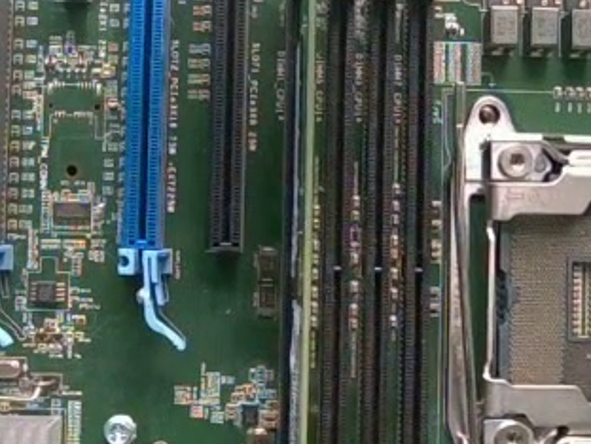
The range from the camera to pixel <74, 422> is 18.8 cm.
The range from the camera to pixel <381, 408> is 19.0 cm.
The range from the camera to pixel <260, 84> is 19.5 cm.
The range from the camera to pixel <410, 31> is 19.5 cm.
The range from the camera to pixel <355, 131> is 19.4 cm.
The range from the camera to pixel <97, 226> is 19.1 cm.
